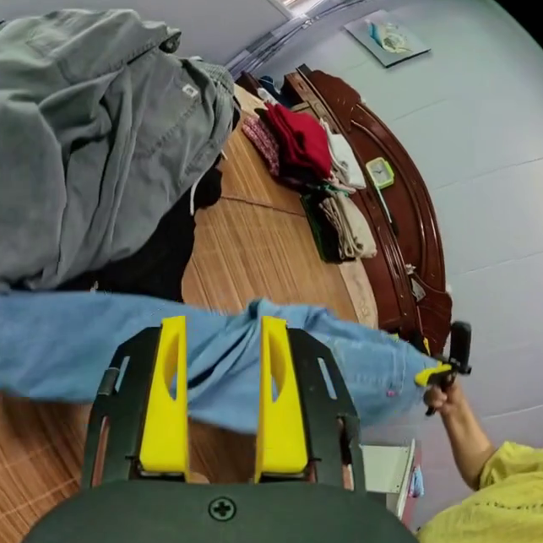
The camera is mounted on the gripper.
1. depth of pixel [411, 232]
It's 1.389 meters away.
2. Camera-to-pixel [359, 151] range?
Roughly 1.473 meters from the viewpoint.
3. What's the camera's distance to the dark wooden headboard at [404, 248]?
Roughly 1.416 meters.
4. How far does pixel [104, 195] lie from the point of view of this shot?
About 0.238 meters from the camera.
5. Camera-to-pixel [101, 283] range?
0.279 meters, roughly.
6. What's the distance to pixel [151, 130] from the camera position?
Estimated at 0.304 meters.
